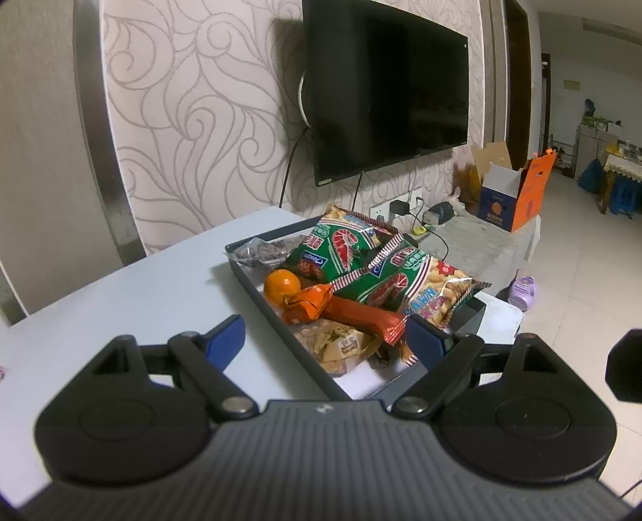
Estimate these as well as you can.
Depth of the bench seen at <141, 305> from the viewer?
About 36.2 cm
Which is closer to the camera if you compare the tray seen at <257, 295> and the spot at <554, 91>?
The tray seen at <257, 295>
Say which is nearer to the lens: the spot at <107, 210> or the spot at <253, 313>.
The spot at <253, 313>
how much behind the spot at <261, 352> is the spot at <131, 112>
About 18.2 cm
